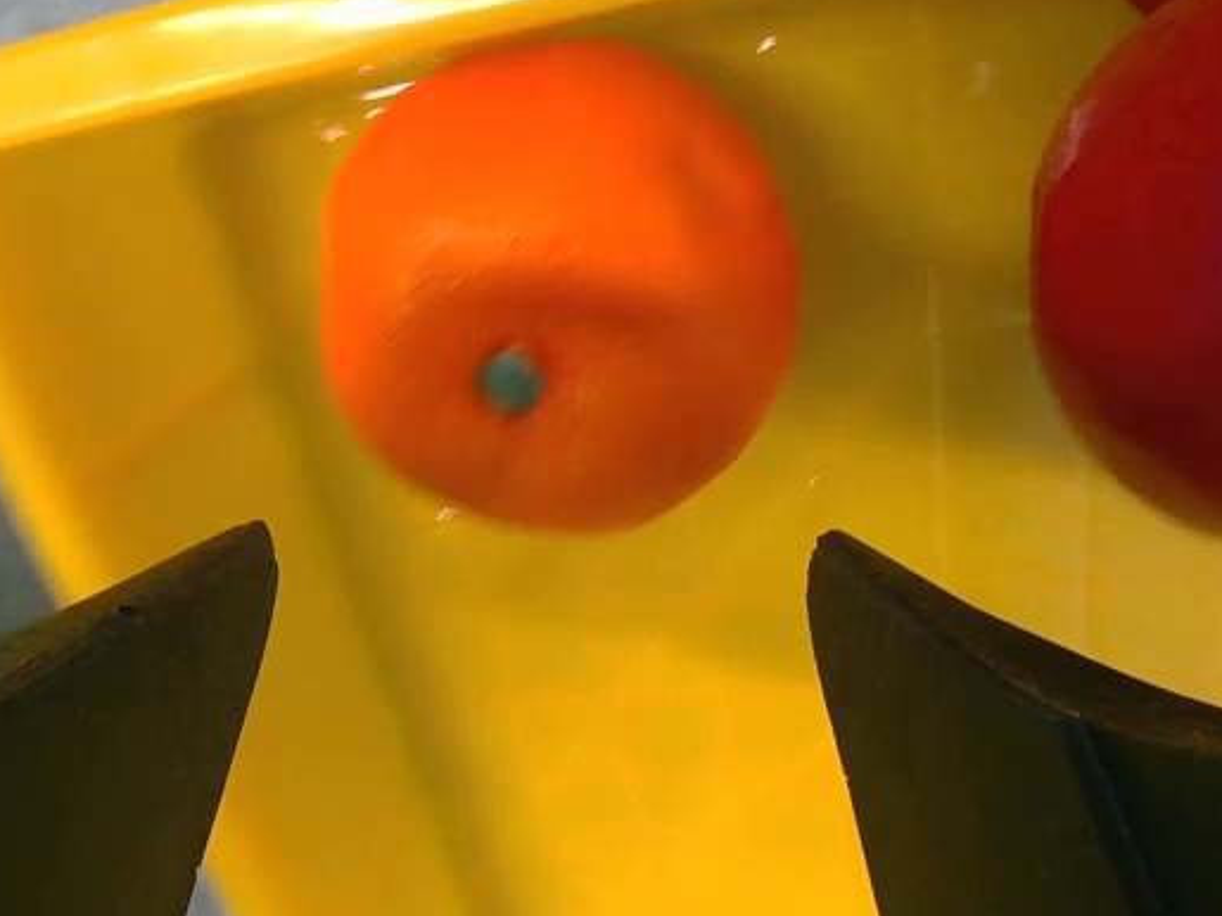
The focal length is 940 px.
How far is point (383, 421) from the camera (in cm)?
13.4
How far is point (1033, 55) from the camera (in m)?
0.14
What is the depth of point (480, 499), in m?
0.14
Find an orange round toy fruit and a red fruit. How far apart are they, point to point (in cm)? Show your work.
Orange round toy fruit: at (561, 274), depth ~ 11.8 cm
Red fruit: at (1173, 179), depth ~ 10.0 cm
Offset across the image ~ 6.7 cm
Depth offset = 11.8 - 10.0 = 1.8 cm
Distance = sqrt(offset across the image**2 + depth offset**2) = sqrt(6.7**2 + 1.8**2) = 6.9 cm
